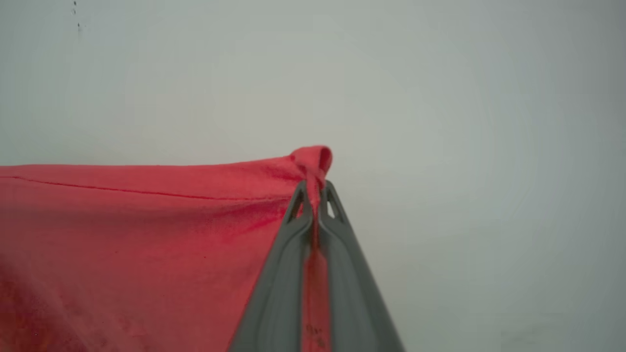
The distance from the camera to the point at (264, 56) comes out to 0.30 metres.
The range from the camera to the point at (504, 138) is 0.29 metres.
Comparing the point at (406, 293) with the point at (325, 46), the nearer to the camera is the point at (325, 46).
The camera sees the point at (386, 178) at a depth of 0.31 metres.
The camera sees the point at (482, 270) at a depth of 0.33 metres.
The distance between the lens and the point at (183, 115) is 0.33 metres.
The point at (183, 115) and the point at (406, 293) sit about 0.42 metres from each other.
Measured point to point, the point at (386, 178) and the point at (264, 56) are 0.22 metres apart.
